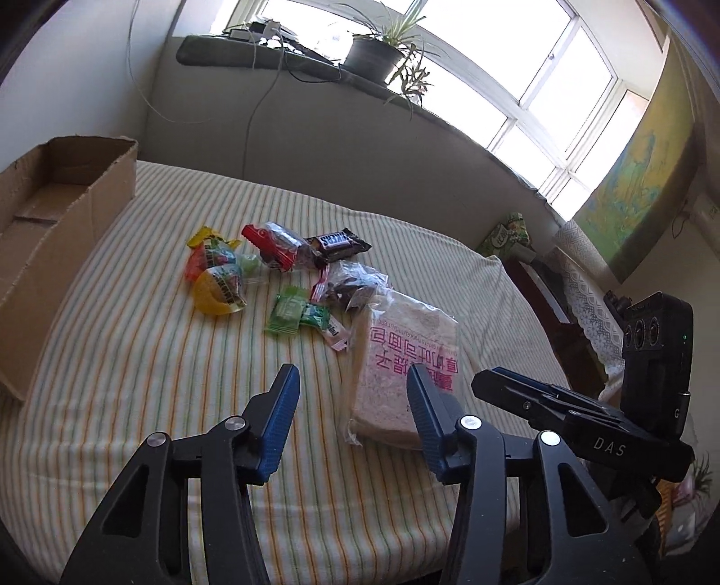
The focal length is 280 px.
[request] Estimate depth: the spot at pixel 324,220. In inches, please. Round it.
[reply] 13 inches.
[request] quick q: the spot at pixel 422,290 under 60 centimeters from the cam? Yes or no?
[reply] Yes.
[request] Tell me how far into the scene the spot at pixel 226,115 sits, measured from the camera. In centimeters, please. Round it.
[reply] 49 centimeters.
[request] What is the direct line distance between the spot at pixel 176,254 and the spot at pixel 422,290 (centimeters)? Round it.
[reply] 27 centimeters.
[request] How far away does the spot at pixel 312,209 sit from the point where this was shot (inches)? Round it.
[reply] 13 inches.
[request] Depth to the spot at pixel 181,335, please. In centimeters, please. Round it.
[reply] 16 centimeters.
